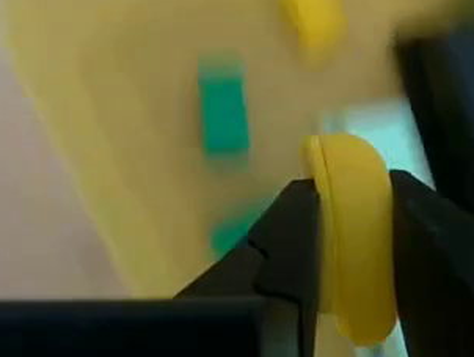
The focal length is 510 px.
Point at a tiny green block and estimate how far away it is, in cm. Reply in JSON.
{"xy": [220, 79], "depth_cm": 22.1}
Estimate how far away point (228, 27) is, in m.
0.24
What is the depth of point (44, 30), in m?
0.21
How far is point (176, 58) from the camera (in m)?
0.23
